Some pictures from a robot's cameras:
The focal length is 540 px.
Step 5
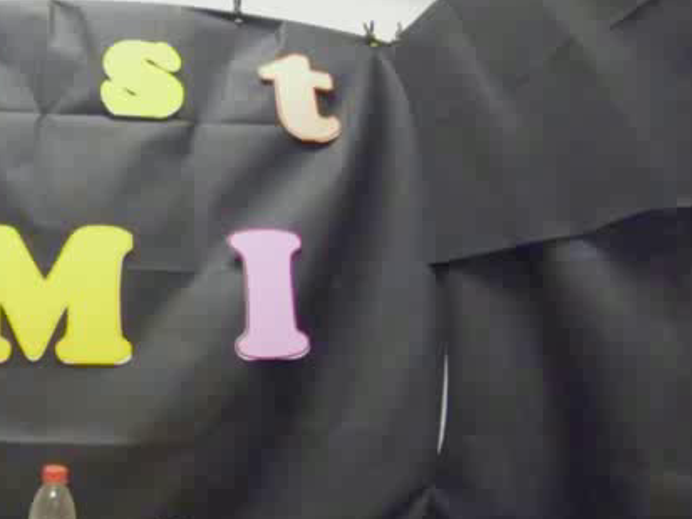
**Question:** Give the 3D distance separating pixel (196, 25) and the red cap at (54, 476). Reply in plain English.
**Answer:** Straight line: 47.6 in.

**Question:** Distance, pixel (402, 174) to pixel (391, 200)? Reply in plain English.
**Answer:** ~3.4 in

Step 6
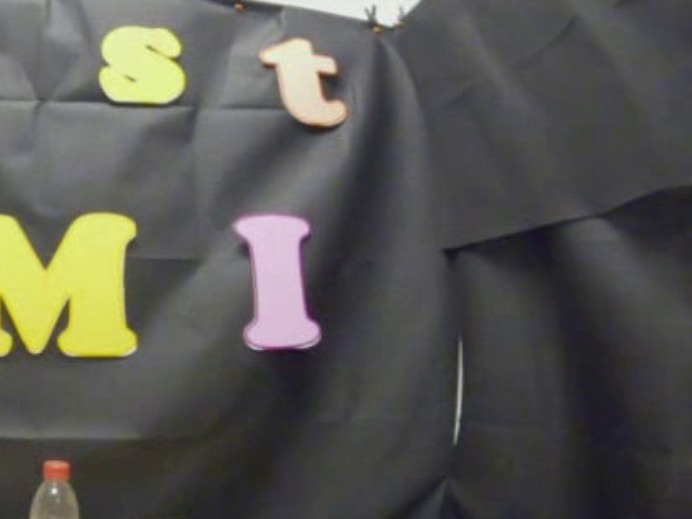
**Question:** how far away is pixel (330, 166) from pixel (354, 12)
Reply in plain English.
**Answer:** Estimated: 24.1 in.

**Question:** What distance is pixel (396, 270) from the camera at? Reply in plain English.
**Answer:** It's about 46.8 in away.

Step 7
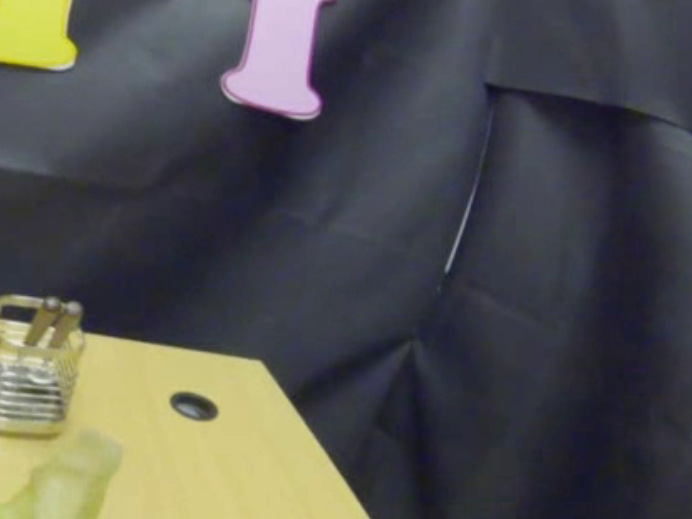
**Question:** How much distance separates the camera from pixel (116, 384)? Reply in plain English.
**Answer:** 21.5 in.

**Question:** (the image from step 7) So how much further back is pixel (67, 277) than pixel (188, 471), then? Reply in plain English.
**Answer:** Roughly 11.2 in farther from the camera.

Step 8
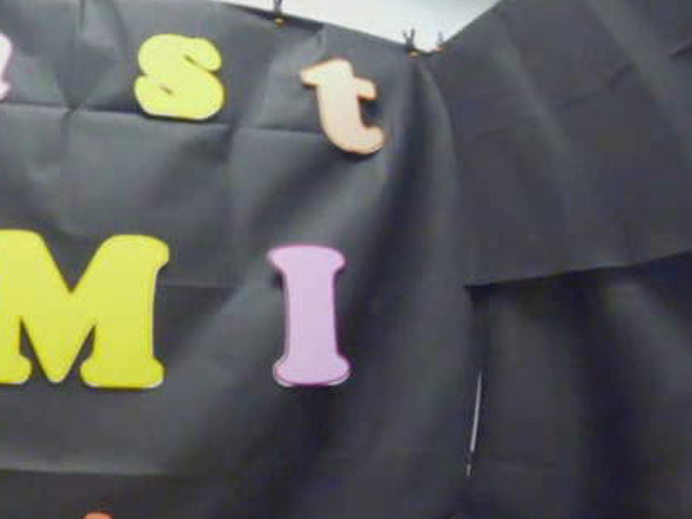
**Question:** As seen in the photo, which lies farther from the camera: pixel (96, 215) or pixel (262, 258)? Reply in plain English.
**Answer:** It's pixel (262, 258).

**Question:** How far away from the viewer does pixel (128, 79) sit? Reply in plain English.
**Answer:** Somewhere near 39.4 in.

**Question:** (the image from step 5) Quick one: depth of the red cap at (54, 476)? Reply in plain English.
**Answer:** Roughly 21.0 in from the viewpoint.

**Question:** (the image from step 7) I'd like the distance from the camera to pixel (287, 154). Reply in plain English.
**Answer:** 33.6 in from the camera.

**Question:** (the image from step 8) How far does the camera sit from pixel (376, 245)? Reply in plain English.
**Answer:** Its depth is about 45.3 in.

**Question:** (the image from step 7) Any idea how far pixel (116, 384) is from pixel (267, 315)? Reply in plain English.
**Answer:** Estimated: 15.3 in.

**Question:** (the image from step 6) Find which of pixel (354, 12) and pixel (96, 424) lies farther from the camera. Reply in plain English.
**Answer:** That's pixel (354, 12).

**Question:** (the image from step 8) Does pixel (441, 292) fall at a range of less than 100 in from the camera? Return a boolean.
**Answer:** true

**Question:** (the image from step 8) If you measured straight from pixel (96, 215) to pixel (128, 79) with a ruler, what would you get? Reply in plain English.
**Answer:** About 14.0 in, straight-line.

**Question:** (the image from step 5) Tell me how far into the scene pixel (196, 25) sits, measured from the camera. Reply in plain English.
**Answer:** The camera is 48.3 in from pixel (196, 25).

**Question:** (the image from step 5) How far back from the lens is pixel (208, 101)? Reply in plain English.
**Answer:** The camera is 46.4 in from pixel (208, 101).

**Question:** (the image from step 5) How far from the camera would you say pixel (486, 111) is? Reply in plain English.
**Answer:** Maybe 45.9 in.

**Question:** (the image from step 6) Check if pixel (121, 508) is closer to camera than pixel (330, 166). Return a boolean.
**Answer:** true

